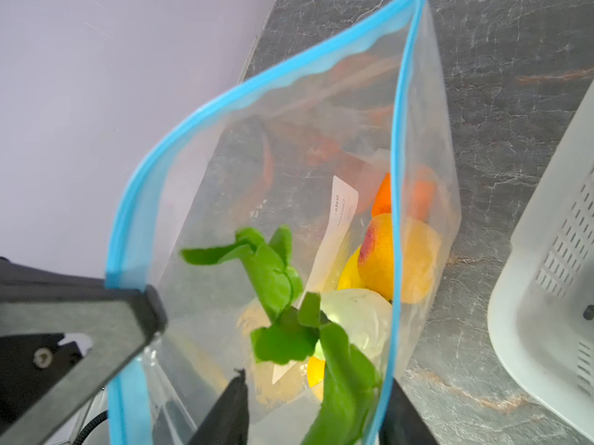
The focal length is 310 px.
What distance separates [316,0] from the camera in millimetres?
462

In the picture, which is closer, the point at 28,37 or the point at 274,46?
the point at 28,37

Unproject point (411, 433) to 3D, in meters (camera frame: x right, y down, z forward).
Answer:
(0.026, 0.044, 0.070)

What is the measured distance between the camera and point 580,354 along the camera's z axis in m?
0.19

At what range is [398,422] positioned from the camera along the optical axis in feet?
0.24

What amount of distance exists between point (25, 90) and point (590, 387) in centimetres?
61.6

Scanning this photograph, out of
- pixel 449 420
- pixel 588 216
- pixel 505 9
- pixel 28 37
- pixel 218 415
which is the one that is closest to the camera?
pixel 218 415

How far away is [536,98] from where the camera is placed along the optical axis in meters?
0.26

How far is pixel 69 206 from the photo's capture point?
19.81 inches

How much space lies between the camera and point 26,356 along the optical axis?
11.8 cm

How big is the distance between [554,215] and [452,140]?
15.7 cm

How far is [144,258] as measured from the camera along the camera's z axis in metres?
0.10

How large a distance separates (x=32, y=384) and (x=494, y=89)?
0.37m

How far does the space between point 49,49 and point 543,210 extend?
22.02 inches

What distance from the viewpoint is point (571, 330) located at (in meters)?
0.22

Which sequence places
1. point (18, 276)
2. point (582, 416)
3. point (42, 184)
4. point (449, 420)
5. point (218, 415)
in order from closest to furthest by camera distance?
point (218, 415) → point (18, 276) → point (582, 416) → point (449, 420) → point (42, 184)

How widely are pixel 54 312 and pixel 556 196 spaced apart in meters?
0.23

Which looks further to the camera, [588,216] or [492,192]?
[492,192]

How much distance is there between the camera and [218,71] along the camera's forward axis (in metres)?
0.58

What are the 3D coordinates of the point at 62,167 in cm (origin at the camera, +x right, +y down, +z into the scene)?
(-34.3, -7.6, 47.8)

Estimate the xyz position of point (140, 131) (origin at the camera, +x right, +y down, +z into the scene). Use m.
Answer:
(-0.255, -0.141, 0.527)

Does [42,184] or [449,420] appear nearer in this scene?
[449,420]

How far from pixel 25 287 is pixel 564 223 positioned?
0.24 meters
